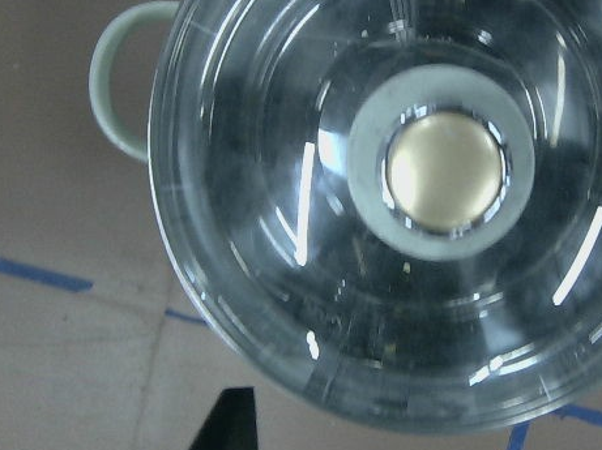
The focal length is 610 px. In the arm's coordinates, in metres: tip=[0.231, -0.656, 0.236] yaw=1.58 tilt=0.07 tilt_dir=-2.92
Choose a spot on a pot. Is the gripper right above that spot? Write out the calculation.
Pot: pixel (434, 154)
Spot straight below the gripper: (417, 250)
Error right in the image ~ 0.003 m
Error up in the image ~ 0.064 m
Image right, in the arm's axes = (cos(yaw), sin(yaw)) = (cos(1.58), sin(1.58)) = (-0.009, 1.000)
Image up, in the arm's axes = (-sin(yaw), cos(yaw)) = (-1.000, -0.009)
Move = error right * image right + error up * image up = 0.003 * (-0.009, 1.000) + 0.064 * (-1.000, -0.009) = (-0.064, 0.002) m
Target = tip + move = (0.231, -0.656) + (-0.064, 0.002) = (0.167, -0.654) m
Length of the move = sqrt((-0.064)**2 + 0.002**2) = 0.064 m
Lined up (within 0.02 m)? 0.064 >= 0.02, so no
